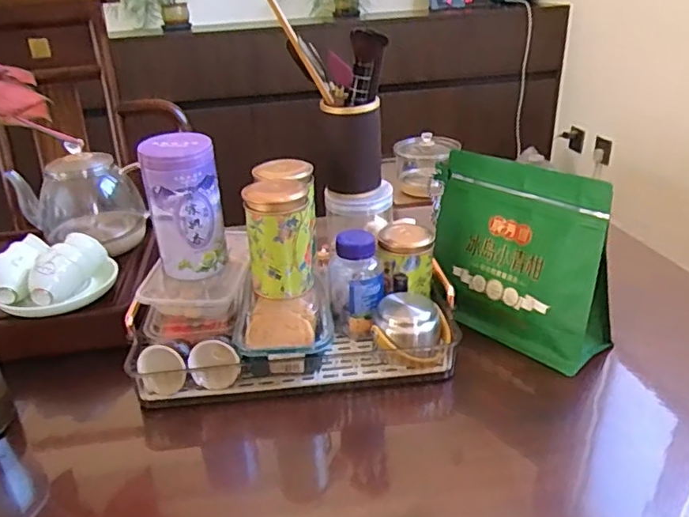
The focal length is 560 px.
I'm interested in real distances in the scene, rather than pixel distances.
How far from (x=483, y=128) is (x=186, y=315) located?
5.787ft

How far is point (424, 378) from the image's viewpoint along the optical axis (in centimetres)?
61.9

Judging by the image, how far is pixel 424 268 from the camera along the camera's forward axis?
67.2 cm

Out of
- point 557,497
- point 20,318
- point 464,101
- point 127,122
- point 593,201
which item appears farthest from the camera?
point 557,497

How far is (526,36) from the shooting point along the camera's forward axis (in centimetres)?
207.1

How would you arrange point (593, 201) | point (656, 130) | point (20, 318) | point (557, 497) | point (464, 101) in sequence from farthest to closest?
point (557, 497) > point (464, 101) > point (656, 130) > point (20, 318) > point (593, 201)

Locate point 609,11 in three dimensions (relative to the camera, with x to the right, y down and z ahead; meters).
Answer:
(0.906, -0.844, 1.975)

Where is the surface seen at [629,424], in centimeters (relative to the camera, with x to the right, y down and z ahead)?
(106.0, 61.8, 211.9)

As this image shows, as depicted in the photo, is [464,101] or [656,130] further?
[464,101]

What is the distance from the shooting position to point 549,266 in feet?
2.083

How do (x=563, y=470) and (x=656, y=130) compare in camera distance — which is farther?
(x=563, y=470)

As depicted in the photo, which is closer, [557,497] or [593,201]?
[593,201]

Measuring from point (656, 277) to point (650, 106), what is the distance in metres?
1.127

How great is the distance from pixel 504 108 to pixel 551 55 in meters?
0.243

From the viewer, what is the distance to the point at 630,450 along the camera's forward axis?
7.033ft

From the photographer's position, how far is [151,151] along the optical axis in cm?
61.2

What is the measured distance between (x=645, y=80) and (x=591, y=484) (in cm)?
155.3

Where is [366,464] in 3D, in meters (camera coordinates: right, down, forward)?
(0.033, 0.319, 0.869)

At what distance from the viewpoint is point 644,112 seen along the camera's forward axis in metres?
1.905

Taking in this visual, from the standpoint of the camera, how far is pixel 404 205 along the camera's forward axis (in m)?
1.431

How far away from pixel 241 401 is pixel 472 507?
2.205 meters

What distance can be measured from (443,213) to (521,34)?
158.9 centimetres

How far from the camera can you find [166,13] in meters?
2.137
